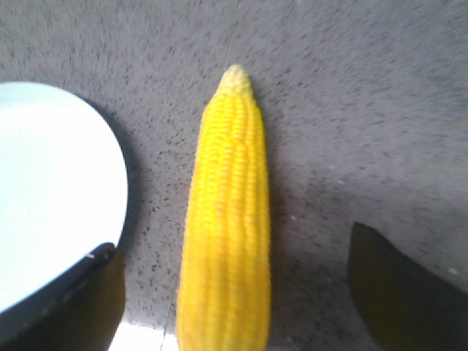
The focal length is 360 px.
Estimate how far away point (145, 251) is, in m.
0.24
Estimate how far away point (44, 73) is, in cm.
29.2
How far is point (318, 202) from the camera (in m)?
0.24
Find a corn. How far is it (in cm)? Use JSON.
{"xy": [223, 303], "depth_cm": 18.0}
